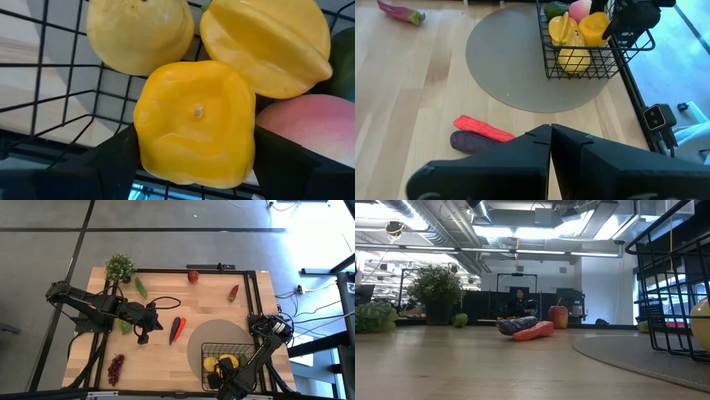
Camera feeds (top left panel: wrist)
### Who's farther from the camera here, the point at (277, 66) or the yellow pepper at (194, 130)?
The point at (277, 66)

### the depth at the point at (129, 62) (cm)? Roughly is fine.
Around 12 cm

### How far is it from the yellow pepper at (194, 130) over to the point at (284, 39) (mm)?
Around 84 mm

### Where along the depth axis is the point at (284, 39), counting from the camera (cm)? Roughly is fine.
Around 11 cm

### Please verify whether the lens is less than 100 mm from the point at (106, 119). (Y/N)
N

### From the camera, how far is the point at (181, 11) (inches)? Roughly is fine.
Around 4 in

